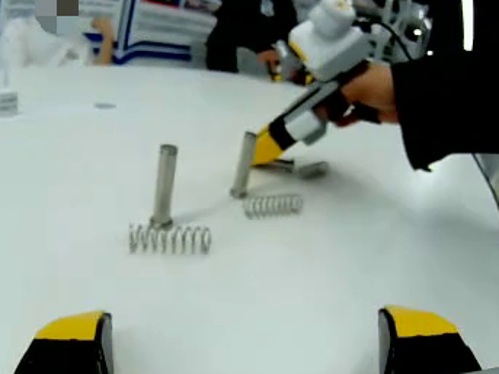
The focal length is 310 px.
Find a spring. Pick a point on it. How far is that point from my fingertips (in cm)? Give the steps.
Where the fingertips would meet: pixel (248, 313), depth: about 11.6 cm
Spring: pixel (176, 240), depth: about 19.6 cm
Forward = object depth - fingertip depth = 19.6 - 11.6 = 8.0 cm
Right of the fingertips: about -4.5 cm
Down from the fingertips: about -1.2 cm
Distance = sqrt(forward^2 + right^2 + down^2) = sqrt(8.0^2 + (-4.5)^2 + (-1.2)^2) = 9.3 cm
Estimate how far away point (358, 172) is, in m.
0.410
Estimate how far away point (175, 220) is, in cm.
22.0
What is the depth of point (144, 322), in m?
0.131
